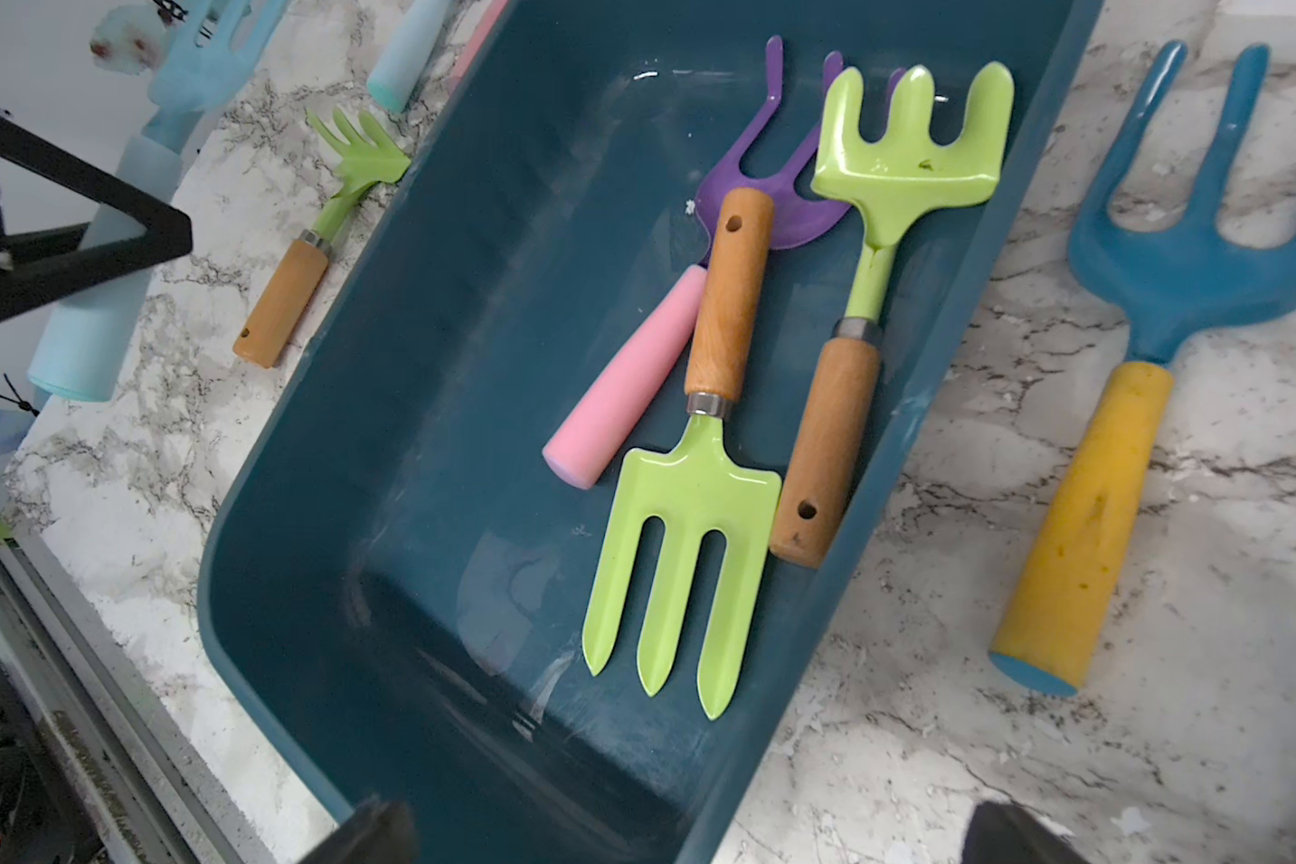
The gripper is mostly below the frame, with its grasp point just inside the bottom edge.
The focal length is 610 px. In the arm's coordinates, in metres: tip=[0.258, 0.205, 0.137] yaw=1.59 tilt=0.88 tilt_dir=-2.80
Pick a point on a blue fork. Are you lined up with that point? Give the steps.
Blue fork: pixel (1187, 283)
Going straight down, the gripper lands at: (808, 790)
Error right in the picture ≈ 0.137 m
Error up in the picture ≈ 0.147 m
Picture right, in the arm's axes = (cos(yaw), sin(yaw)) = (cos(1.59), sin(1.59)) = (-0.019, 1.000)
Picture up, in the arm's axes = (-sin(yaw), cos(yaw)) = (-1.000, -0.019)
Move = error right * picture right + error up * picture up = 0.137 * (-0.019, 1.000) + 0.147 * (-1.000, -0.019) = (-0.150, 0.134) m
Goal = tip + move = (0.258, 0.205) + (-0.150, 0.134) = (0.108, 0.339) m
Distance to move = sqrt((-0.150)^2 + 0.134^2) = 0.201 m
Lined up (within 0.02 m)? 0.201 >= 0.02, so no
